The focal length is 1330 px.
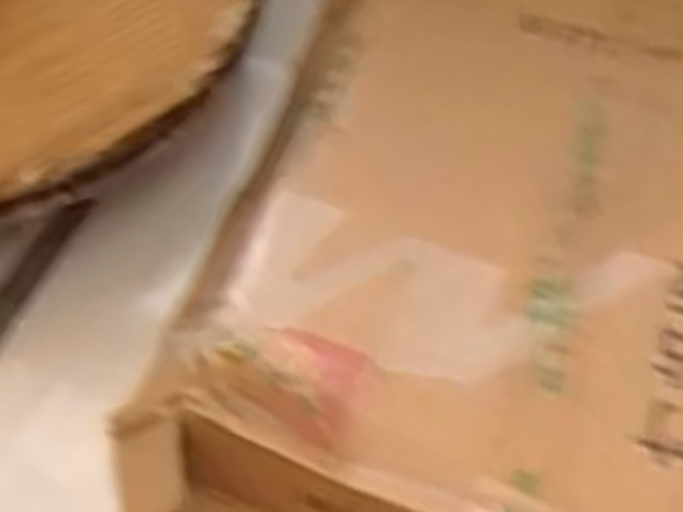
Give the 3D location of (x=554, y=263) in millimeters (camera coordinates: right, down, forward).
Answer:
(121, 4, 792)

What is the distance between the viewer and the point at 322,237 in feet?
2.58

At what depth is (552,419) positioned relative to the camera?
0.71 metres

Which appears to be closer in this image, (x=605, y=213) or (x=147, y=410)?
(x=147, y=410)

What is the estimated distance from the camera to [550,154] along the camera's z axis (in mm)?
840

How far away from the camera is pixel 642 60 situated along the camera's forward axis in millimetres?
889

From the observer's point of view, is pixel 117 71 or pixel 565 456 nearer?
pixel 565 456

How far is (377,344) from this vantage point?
2.390ft

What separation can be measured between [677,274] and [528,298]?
3.44 inches

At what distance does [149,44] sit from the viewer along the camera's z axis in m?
0.79

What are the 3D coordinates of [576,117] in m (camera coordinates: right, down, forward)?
(0.146, -0.088, 0.861)

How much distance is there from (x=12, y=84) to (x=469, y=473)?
1.136 ft

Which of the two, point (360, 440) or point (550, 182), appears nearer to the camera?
point (360, 440)

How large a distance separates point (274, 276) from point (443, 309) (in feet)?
0.32

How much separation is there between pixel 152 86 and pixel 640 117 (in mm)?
308

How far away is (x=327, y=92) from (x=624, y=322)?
0.24 m

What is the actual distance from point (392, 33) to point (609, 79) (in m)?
0.14

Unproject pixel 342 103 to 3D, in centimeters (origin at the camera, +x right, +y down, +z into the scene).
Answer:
(0.0, -9.7, 85.4)

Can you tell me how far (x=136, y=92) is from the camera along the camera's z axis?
774mm

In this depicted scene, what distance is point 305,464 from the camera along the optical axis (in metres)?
0.70

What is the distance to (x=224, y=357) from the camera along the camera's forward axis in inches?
27.86
